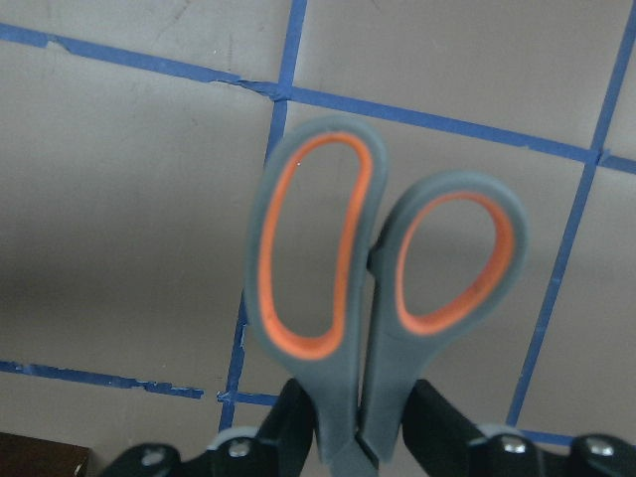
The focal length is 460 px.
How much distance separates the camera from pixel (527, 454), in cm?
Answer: 10.4
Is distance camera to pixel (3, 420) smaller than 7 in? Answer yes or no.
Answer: no
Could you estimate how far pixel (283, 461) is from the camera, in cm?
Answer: 11.2
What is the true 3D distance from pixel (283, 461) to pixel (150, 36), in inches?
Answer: 11.6
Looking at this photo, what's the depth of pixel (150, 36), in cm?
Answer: 31.0
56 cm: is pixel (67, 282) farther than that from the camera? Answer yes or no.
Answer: no
